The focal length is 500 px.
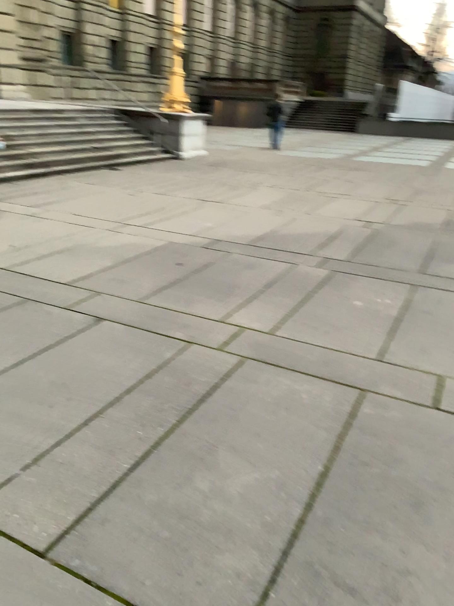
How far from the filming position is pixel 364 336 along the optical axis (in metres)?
3.50

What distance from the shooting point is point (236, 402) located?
8.74 feet

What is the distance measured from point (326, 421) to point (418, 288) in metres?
2.36

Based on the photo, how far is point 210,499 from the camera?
201cm

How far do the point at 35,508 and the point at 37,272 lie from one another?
9.38 ft

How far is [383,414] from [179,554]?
1.34 metres

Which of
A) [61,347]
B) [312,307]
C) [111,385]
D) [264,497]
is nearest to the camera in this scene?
[264,497]

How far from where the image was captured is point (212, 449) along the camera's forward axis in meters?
2.29

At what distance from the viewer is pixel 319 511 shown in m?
1.98

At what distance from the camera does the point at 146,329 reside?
11.3 ft

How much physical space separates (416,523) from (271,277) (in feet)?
9.32

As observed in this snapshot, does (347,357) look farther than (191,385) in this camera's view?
Yes

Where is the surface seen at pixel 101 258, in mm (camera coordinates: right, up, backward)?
(-1206, 371, -4859)

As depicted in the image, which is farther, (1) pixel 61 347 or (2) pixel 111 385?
(1) pixel 61 347

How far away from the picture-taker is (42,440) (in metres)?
2.30

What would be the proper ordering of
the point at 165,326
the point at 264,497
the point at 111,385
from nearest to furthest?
1. the point at 264,497
2. the point at 111,385
3. the point at 165,326

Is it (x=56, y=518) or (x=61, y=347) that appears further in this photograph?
(x=61, y=347)

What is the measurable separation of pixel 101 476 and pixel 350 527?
3.34 feet

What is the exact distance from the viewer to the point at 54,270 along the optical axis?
4488 mm

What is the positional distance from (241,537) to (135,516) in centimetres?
41

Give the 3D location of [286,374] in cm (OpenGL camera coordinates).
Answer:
(36, -46, -297)

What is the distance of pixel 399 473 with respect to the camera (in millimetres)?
2199

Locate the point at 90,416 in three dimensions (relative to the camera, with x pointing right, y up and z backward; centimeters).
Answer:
(-67, -59, -248)
